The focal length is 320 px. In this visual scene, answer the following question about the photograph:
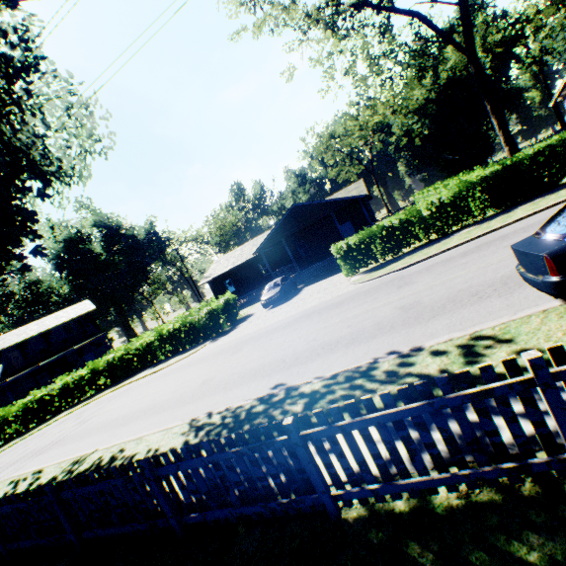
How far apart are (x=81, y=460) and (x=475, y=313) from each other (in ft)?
40.2

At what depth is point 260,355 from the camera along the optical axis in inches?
488

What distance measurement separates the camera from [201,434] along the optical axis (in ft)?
25.2

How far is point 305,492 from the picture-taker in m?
4.31

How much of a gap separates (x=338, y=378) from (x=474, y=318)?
126 inches

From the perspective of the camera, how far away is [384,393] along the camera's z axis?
3.39 meters

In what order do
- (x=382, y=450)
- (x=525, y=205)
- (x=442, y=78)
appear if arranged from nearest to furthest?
(x=382, y=450), (x=525, y=205), (x=442, y=78)

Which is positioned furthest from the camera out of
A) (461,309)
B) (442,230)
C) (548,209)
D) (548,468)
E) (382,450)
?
(442,230)

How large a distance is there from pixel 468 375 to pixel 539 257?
12.1ft

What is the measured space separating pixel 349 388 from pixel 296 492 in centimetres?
270

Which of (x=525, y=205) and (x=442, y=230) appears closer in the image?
(x=525, y=205)

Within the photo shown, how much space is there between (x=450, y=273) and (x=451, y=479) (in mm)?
8710

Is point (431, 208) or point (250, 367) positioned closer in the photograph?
point (250, 367)

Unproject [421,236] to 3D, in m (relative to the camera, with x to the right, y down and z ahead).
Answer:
(8.14, -2.76, 18.98)

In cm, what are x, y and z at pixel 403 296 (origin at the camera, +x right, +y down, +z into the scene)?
(401, 45, 1078)

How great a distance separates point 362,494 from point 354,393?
8.22ft

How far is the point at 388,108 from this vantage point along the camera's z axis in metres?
53.6

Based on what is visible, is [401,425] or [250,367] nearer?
[401,425]

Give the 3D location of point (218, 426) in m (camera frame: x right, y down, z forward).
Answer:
(-1.56, 3.43, 7.64)

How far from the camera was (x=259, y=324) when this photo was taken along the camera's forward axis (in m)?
18.8

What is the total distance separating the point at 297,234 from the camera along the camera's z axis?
33.5 m

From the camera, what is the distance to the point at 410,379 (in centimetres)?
569

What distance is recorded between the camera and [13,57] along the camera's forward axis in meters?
8.30
